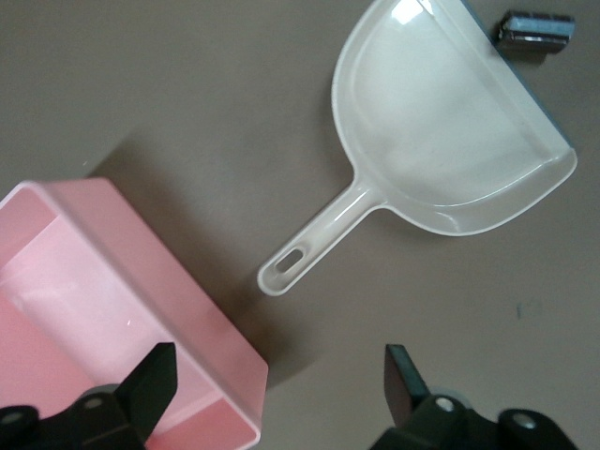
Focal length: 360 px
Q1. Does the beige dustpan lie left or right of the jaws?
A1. right

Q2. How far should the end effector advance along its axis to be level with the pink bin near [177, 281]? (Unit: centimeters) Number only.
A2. 22.3

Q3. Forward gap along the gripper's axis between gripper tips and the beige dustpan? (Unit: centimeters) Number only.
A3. 19.0

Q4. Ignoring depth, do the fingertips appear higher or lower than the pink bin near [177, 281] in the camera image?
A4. lower

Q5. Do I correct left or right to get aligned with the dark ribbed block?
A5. right

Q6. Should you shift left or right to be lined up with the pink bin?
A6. left

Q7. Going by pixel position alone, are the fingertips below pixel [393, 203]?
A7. yes

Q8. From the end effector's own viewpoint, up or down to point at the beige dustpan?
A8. up

